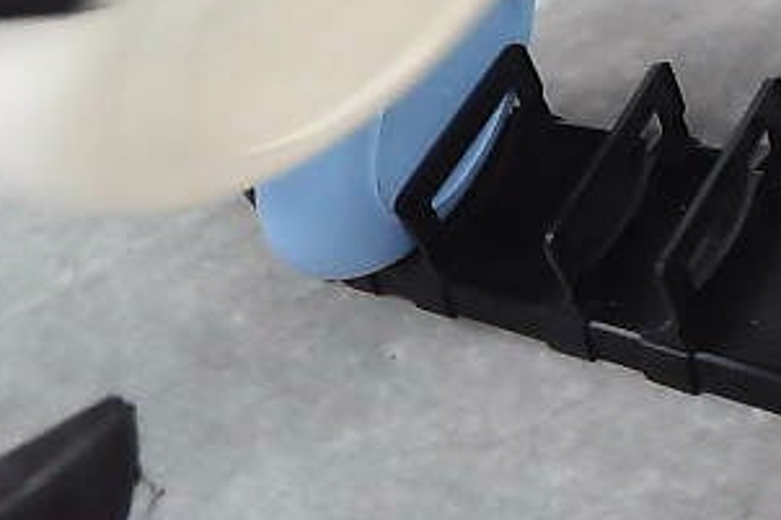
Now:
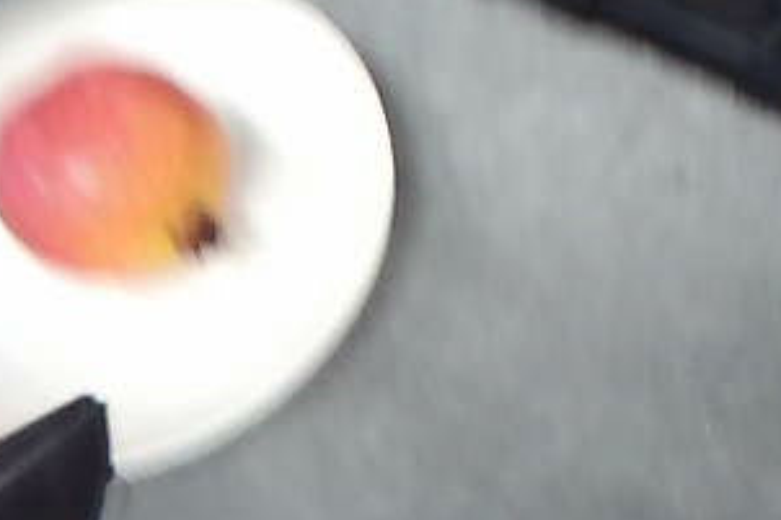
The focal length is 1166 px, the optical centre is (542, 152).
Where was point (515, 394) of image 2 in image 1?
out of view
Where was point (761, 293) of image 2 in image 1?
out of view
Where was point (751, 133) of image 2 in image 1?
out of view
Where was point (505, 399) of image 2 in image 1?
out of view
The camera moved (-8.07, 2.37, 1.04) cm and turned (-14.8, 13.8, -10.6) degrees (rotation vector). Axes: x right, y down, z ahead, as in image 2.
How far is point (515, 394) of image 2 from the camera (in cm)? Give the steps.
In image 1: out of view, so can't triangulate
Depth ≈ 40.4 cm
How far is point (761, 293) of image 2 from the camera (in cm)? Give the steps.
In image 1: out of view, so can't triangulate
Depth ≈ 41.8 cm
